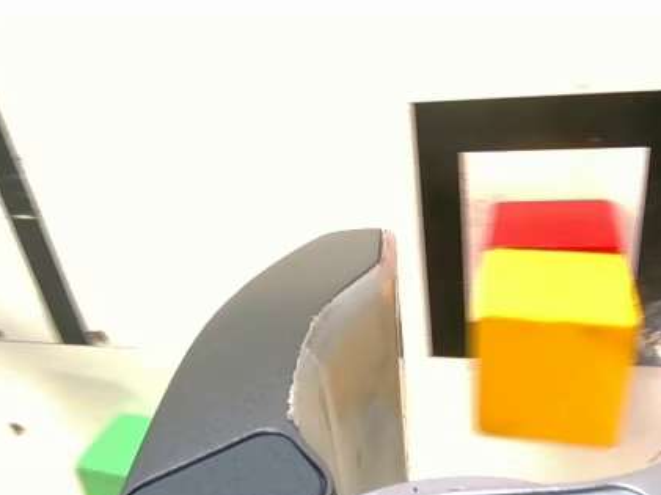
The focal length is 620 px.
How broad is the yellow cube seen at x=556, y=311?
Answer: My estimate is 42mm.
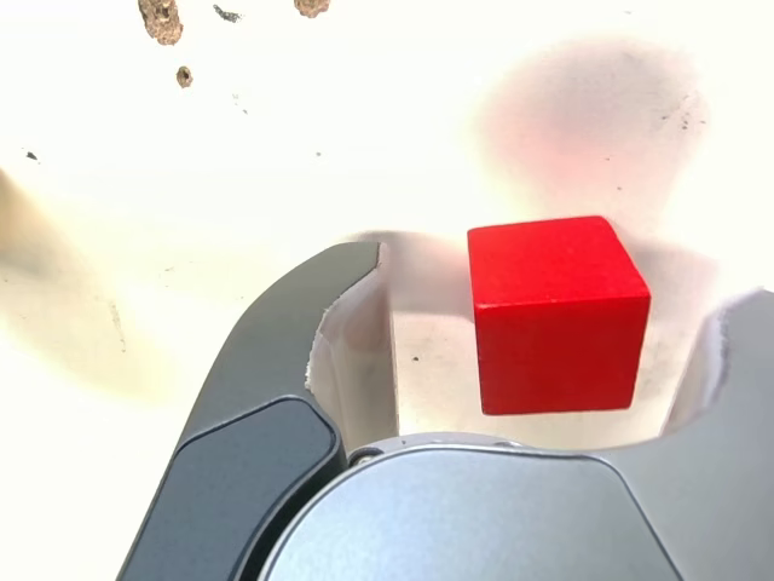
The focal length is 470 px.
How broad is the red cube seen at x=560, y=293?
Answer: My estimate is 38mm.
